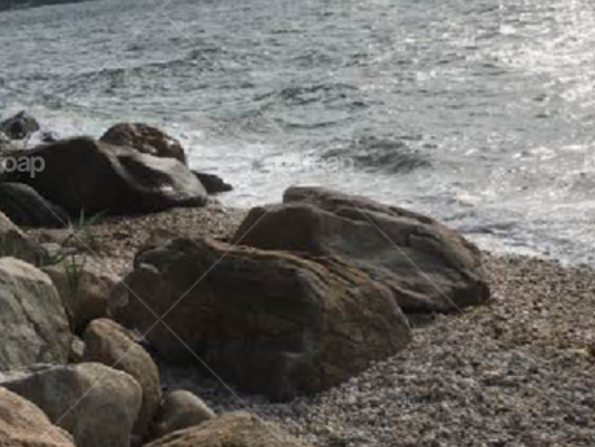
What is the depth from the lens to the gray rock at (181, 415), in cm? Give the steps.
Edge pixels: (156, 432), (215, 413)
Physical span parallel to the image plane ≈ 29.4 cm
Apparent span = √((215 − 156)² + (432 − 413)²) = 62 px
Focal length ≈ 1150 px
Depth = focal length × physical span ÷ apparent span = 1150 × 29.4 ÷ 62 = 545.3 cm
